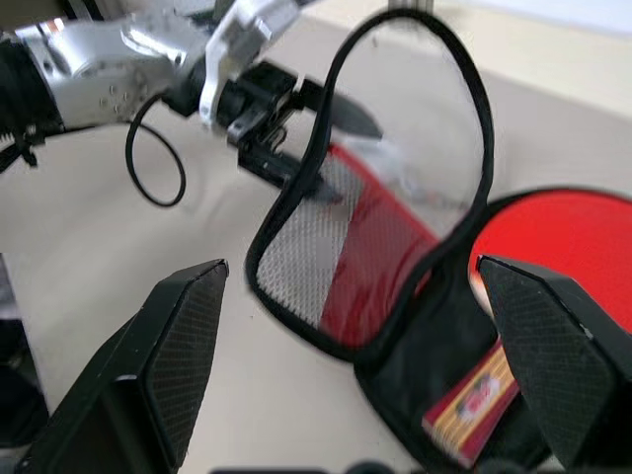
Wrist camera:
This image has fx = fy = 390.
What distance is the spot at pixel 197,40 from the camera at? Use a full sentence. Seen from the camera, the spot at pixel 197,40 lies at a depth of 27.2 centimeters.
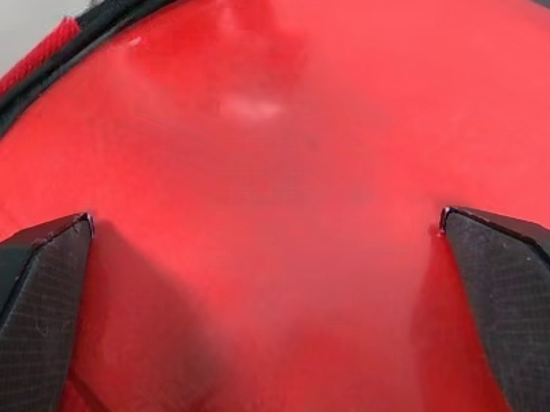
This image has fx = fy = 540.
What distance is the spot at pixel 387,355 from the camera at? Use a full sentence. Seen from the camera, the spot at pixel 387,355 lies at a depth of 9.8 centimeters.
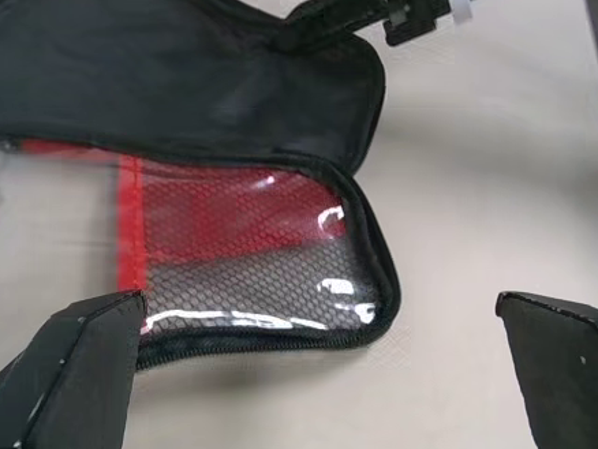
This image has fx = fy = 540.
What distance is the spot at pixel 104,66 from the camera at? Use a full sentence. Seen from the camera, the spot at pixel 104,66 lies at a depth of 34.6 centimeters.
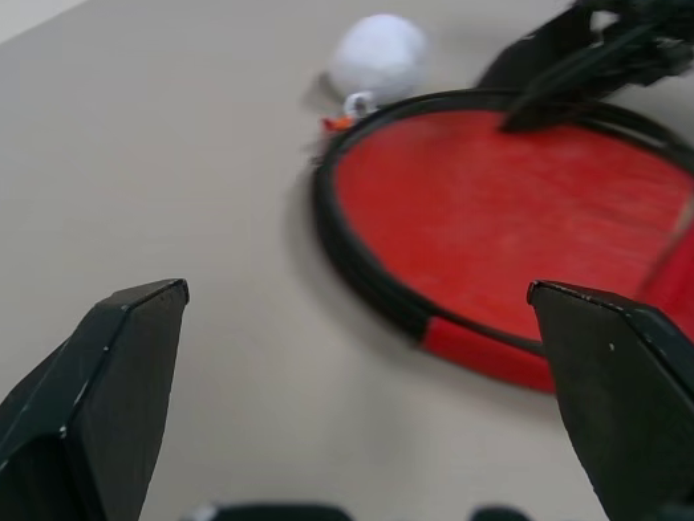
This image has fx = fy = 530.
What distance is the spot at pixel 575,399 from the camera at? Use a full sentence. Seen from the camera, the spot at pixel 575,399 lies at a depth of 8.9 centimeters.
